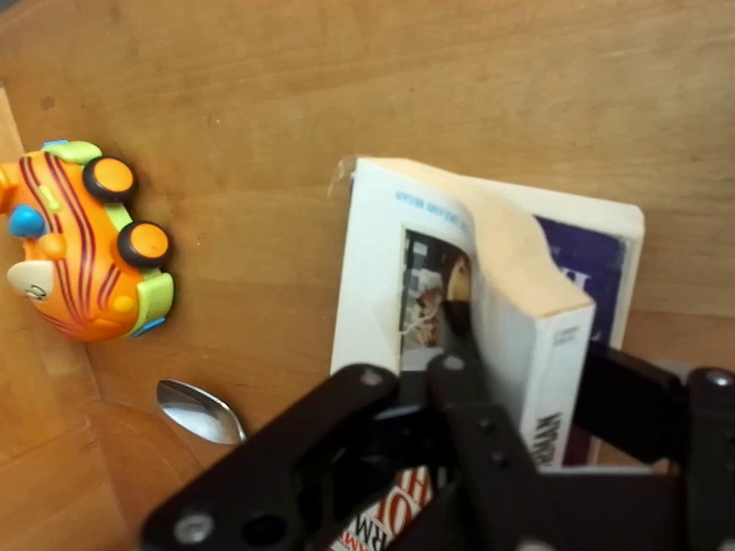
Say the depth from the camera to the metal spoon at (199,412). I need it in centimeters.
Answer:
about 35.6 centimeters
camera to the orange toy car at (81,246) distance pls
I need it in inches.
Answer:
about 12.4 inches
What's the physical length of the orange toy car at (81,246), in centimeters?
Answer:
about 11.6 centimeters
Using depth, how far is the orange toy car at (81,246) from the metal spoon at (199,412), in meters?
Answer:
about 0.120 meters
